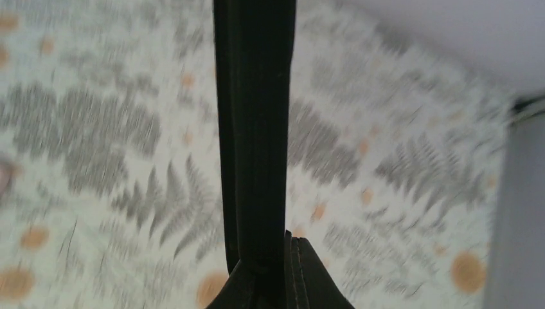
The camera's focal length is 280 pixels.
[request] At what distance from the camera does the flat black slab at column 254, row 129 appear?
[reply] approx. 0.054 m
[request] Between the point at column 173, row 243 and the point at column 526, row 275, what's closest to the camera?
[reply] the point at column 173, row 243
[request] Please report the distance between the lens and the point at column 401, row 200.
[reply] approx. 0.327 m
[request] Next, the distance between the point at column 401, row 200 and the flat black slab at column 254, row 129.
[reply] approx. 0.320 m
[request] distance camera the point at column 107, row 179
[reply] approx. 0.269 m
[request] Quick one: depth of the point at column 418, row 226?
[reply] approx. 0.324 m
[request] depth from camera for the point at column 429, row 295
[reply] approx. 0.309 m
